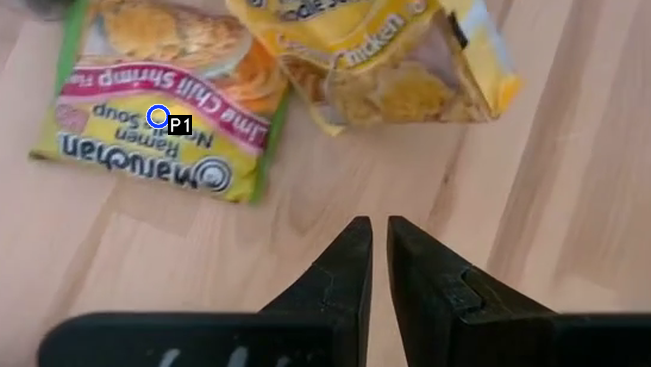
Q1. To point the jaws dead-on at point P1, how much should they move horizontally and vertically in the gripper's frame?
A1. 11.2 cm to the left and 1.4 cm up, roughly.

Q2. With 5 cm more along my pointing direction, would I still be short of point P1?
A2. yes

